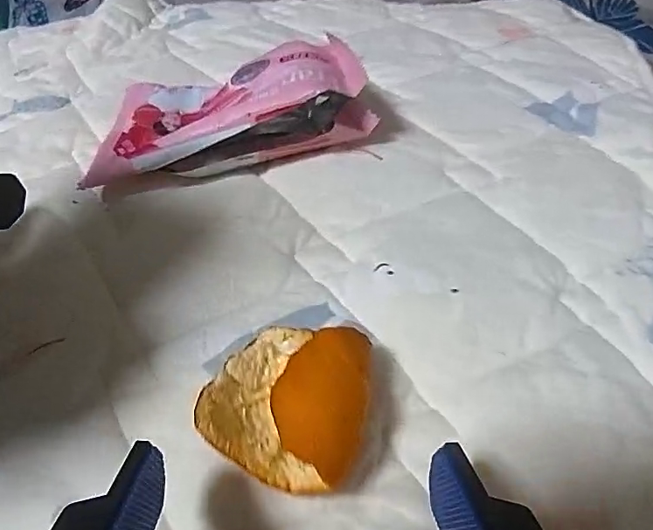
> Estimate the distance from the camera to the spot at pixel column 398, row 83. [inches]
11.1
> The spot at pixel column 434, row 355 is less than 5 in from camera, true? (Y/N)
N
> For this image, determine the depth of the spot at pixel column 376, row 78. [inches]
11.3
